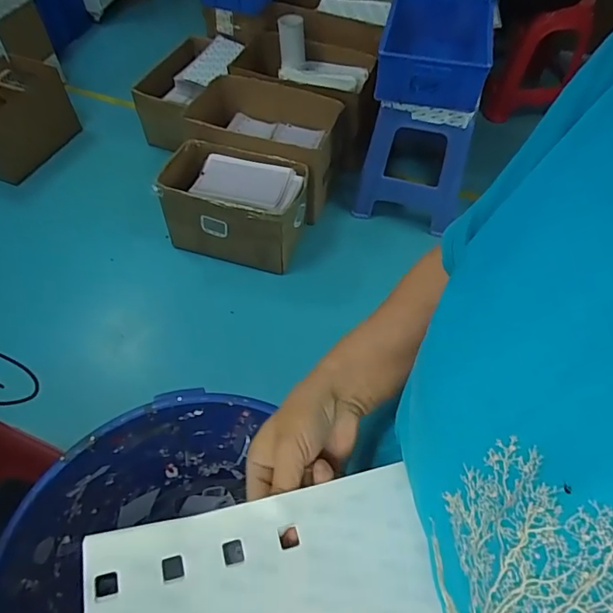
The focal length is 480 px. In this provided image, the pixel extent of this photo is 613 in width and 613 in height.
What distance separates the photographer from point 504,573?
21.6 centimetres

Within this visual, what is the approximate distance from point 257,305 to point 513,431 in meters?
1.36

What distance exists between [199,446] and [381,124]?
110.9 cm

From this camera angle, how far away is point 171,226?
1605 millimetres

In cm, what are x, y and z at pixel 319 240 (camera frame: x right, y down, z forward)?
(4.6, -23.3, 169.2)

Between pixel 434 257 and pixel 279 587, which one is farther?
pixel 434 257

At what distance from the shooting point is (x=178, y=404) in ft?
2.48

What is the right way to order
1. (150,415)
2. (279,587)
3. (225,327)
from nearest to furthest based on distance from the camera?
(279,587) < (150,415) < (225,327)

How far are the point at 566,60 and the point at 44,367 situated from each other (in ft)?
8.23

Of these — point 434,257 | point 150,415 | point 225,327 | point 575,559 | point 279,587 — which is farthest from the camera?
point 225,327

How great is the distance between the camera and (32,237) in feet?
5.66

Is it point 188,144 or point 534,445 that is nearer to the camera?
point 534,445

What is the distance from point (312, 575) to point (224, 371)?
127.8 centimetres

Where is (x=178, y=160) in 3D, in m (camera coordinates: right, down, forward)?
(-0.414, -0.471, 1.531)

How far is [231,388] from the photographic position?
155.9cm

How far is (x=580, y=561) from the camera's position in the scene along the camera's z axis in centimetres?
19.3

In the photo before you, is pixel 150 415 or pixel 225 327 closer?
pixel 150 415

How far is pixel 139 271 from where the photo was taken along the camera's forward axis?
1.59 meters

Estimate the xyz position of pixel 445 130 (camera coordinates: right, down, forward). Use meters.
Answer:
(0.419, -0.532, 1.438)

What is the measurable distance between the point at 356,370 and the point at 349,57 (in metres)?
1.90

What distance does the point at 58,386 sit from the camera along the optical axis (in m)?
1.40

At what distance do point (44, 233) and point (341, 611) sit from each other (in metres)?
1.78

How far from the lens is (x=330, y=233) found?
1.71 meters
